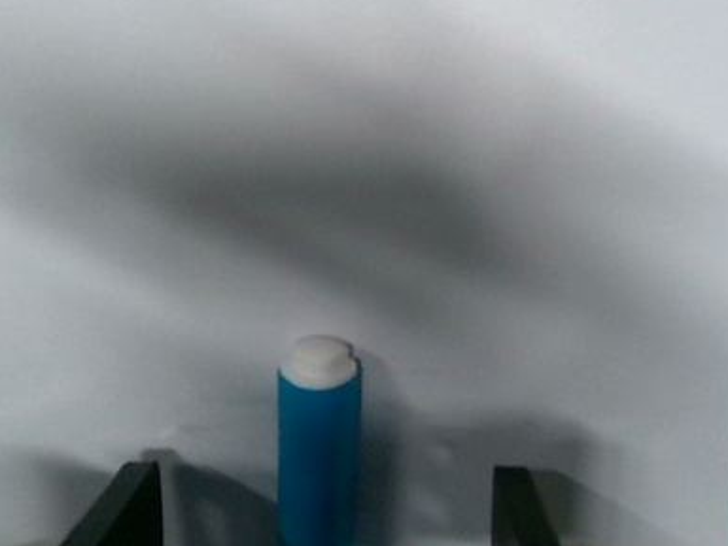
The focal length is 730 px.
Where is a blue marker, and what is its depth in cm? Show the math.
Location: (314, 512)
Edges: (277, 509), (357, 510)
Apparent size = sqrt((357 - 277)^2 + (510 - 509)^2) = 80 px
Real size ≈ 1.6 cm
Depth = focal length * real size / apparent size = 730 * 1.6 / 80 = 14.6 cm
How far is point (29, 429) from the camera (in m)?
0.15
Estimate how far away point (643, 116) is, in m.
0.14
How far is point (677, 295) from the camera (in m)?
0.15
